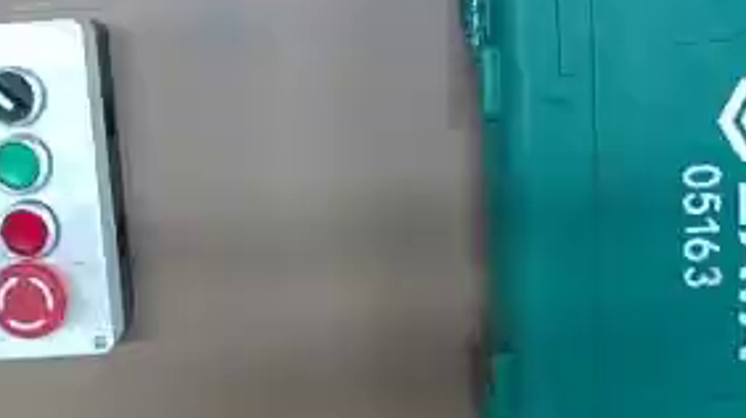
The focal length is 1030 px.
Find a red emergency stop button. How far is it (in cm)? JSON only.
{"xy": [30, 300], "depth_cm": 50.6}
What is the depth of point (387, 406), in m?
0.598
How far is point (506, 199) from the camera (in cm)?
51.0
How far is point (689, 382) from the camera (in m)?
0.516
